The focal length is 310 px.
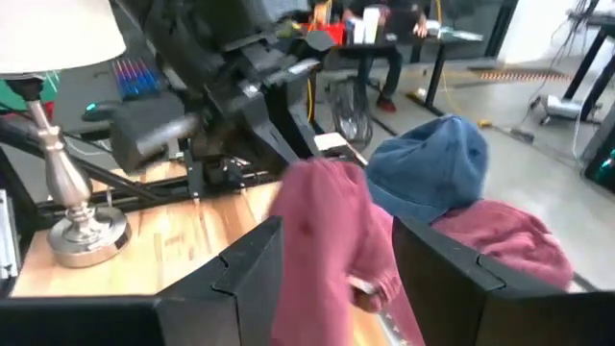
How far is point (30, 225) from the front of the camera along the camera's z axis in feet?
2.01

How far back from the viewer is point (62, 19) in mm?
345

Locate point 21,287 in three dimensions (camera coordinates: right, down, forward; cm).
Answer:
(-49.6, 19.3, 52.6)

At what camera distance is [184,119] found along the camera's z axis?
0.18 m

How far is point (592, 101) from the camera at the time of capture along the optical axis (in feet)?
9.90

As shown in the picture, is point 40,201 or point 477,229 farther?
point 40,201

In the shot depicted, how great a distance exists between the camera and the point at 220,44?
0.654 ft

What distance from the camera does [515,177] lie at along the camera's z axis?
2.40m

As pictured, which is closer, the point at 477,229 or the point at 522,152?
the point at 477,229

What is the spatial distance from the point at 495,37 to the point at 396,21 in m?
2.93

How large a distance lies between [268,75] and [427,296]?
0.573 ft

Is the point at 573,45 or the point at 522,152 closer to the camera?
the point at 522,152

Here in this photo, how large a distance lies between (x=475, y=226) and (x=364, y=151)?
2.35 metres

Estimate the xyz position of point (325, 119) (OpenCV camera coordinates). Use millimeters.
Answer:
(113, -520, 2992)

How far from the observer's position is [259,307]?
0.245 ft

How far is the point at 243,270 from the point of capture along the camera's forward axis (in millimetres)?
66
